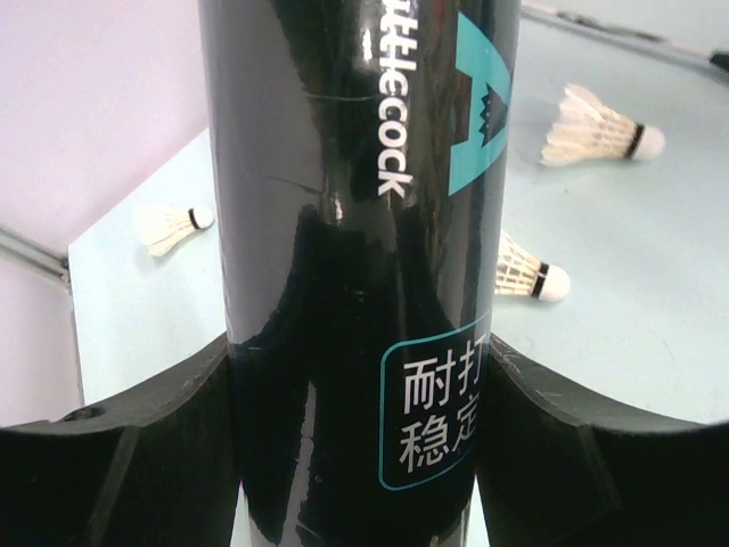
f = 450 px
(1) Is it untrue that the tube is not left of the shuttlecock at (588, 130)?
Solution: yes
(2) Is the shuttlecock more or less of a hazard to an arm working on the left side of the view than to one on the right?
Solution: less
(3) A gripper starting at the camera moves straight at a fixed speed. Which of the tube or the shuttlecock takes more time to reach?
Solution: the shuttlecock
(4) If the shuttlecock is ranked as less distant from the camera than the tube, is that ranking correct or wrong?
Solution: wrong
